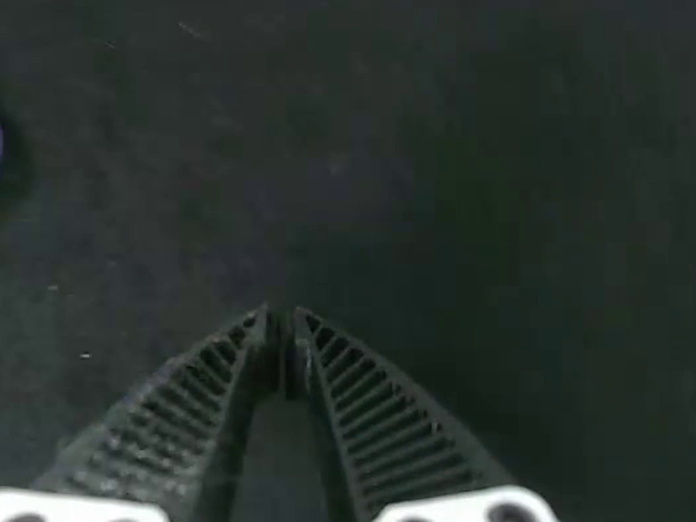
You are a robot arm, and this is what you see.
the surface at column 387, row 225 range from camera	7.3 inches
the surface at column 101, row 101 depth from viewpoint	7.1 inches
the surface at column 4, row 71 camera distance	7.1 inches
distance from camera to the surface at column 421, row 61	7.6 inches
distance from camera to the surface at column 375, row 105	7.5 inches
